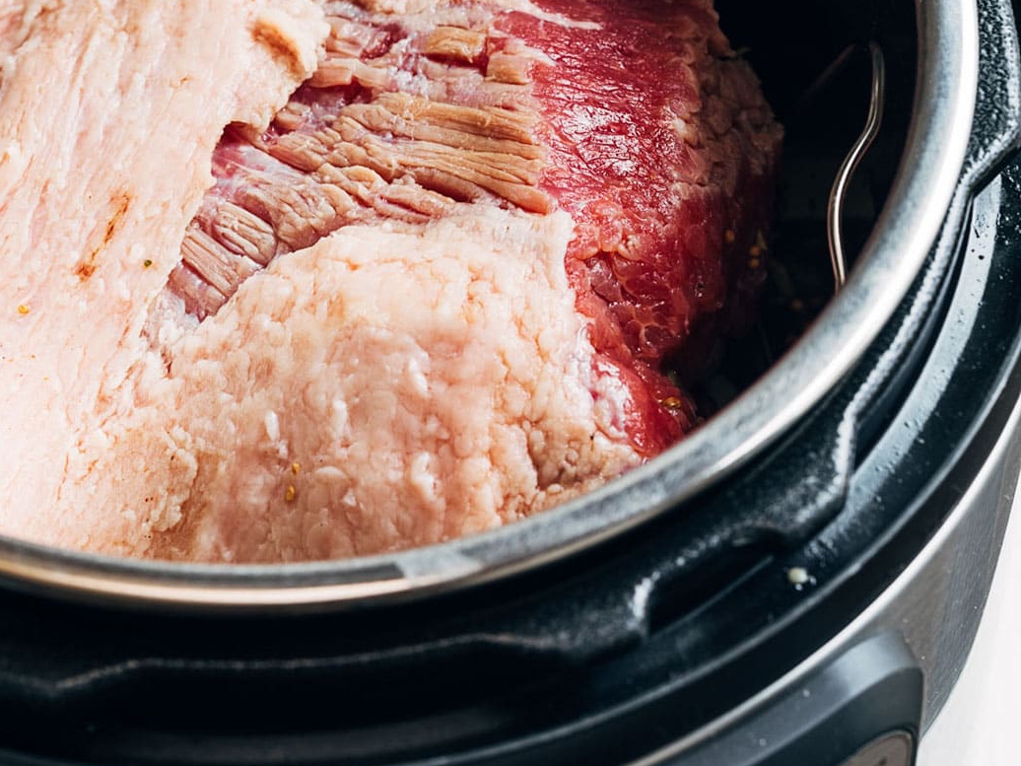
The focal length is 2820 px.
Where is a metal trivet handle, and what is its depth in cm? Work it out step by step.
Position in the image: (854, 165)
Edge pixels: (838, 290), (880, 48)
Size in pixels = sqrt((880 - 838)^2 + (290 - 48)^2) = 246 px
Actual size: about 5.0 cm
Distance from the camera = focal length * actual size / size in pixels = 2820 * 5.0 / 246 = 57.3 cm
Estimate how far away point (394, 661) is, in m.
0.49
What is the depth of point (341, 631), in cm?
49.5
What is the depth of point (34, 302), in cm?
59.3
